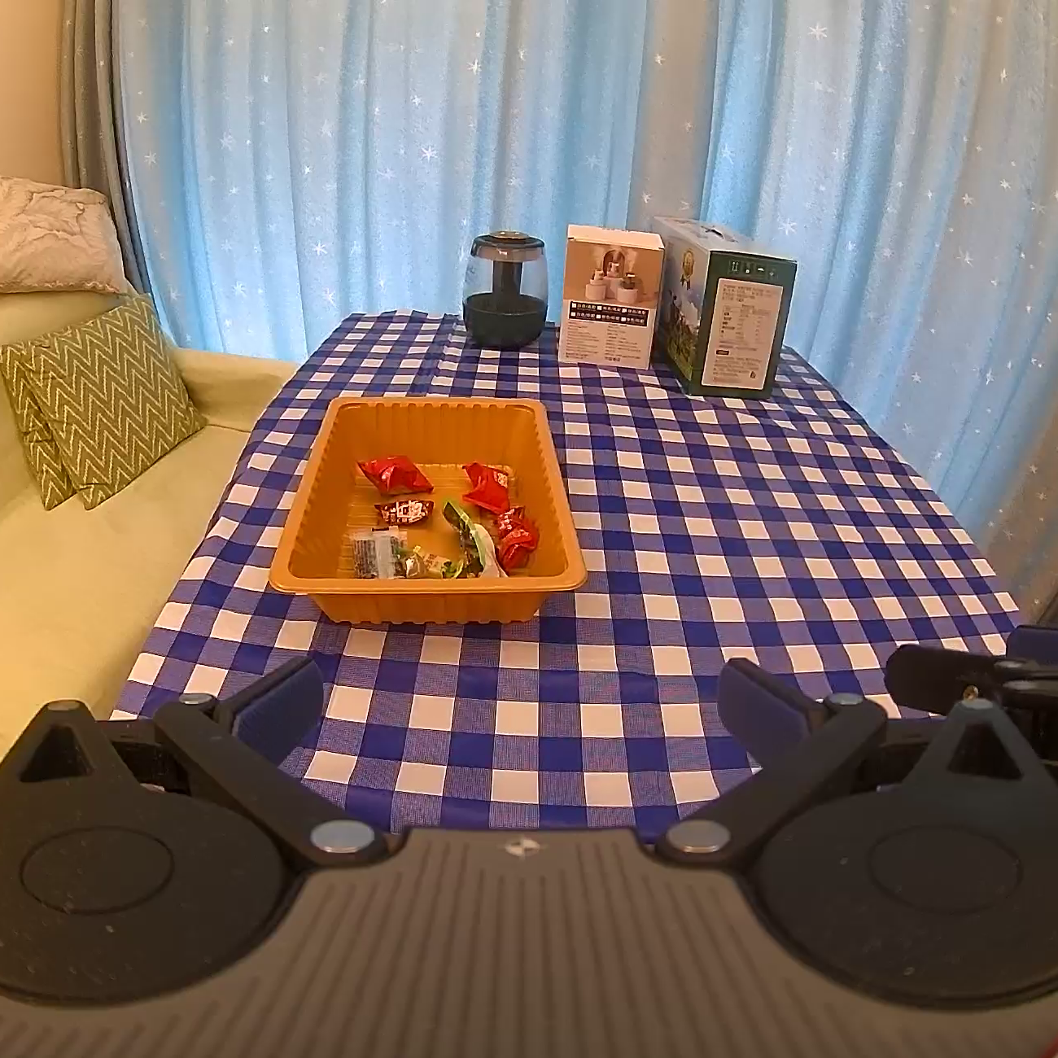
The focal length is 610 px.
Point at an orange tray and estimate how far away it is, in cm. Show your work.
Location: (310, 530)
Edge pixels: (290, 509), (569, 509)
Apparent size = 569 - 290 = 279 px
Actual size: about 21.5 cm
Depth = focal length * actual size / apparent size = 610 * 21.5 / 279 = 47.0 cm
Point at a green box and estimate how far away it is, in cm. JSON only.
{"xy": [725, 310], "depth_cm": 72.2}
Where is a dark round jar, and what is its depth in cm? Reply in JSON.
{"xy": [505, 294], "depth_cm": 86.9}
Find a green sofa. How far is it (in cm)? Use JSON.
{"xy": [50, 570], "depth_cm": 88.9}
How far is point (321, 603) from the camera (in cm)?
41.8
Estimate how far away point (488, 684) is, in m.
0.41
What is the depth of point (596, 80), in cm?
90.1
